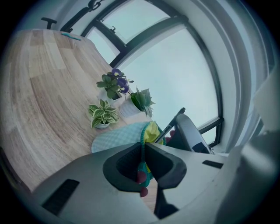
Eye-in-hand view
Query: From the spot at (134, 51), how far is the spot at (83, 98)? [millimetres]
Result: 844 mm.
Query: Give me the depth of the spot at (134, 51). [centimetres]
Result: 65 cm.
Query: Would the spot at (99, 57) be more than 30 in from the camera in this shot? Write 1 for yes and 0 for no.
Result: 0
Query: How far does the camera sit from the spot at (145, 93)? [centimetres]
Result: 31 cm.
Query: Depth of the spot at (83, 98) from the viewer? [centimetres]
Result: 19 cm.
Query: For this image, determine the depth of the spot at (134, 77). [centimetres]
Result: 84 cm.
